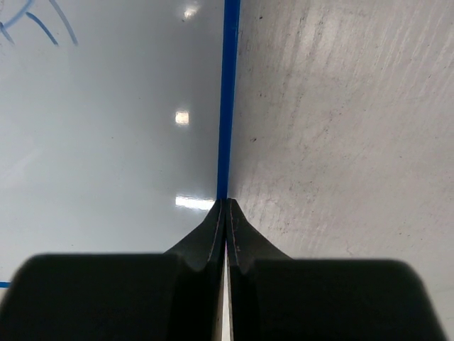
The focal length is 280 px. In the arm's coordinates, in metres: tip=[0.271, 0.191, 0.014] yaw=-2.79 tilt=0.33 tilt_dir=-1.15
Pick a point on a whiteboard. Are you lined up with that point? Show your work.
Whiteboard: at (111, 82)
Going straight down, the gripper lands at: (225, 199)
Error right in the image ≈ -0.050 m
Error up in the image ≈ 0.065 m
Image right, in the arm's axes = (cos(yaw), sin(yaw)) = (cos(-2.79), sin(-2.79)) = (-0.939, -0.344)
Image up, in the arm's axes = (-sin(yaw), cos(yaw)) = (0.344, -0.939)
Move = error right × image right + error up × image up = -0.050 × (-0.939, -0.344) + 0.065 × (0.344, -0.939) = (0.069, -0.044) m
New position = tip + move = (0.271, 0.191) + (0.069, -0.044) = (0.340, 0.147) m
Distance to move = √(0.069² + (-0.044)²) = 0.082 m
Lined up (within 0.02 m)? 0.082 ≥ 0.02, so no
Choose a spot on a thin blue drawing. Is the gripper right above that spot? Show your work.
Thin blue drawing: at (30, 15)
Going straight down, the gripper lands at: (225, 199)
Error right in the image ≈ -0.075 m
Error up in the image ≈ 0.091 m
Image right, in the arm's axes = (cos(yaw), sin(yaw)) = (cos(-2.79), sin(-2.79)) = (-0.939, -0.344)
Image up, in the arm's axes = (-sin(yaw), cos(yaw)) = (0.344, -0.939)
Move = error right × image right + error up × image up = -0.075 × (-0.939, -0.344) + 0.091 × (0.344, -0.939) = (0.102, -0.060) m
New position = tip + move = (0.271, 0.191) + (0.102, -0.060) = (0.373, 0.131) m
Distance to move = √(0.102² + (-0.060)²) = 0.118 m
Lined up (within 0.02 m)? 0.118 ≥ 0.02, so no
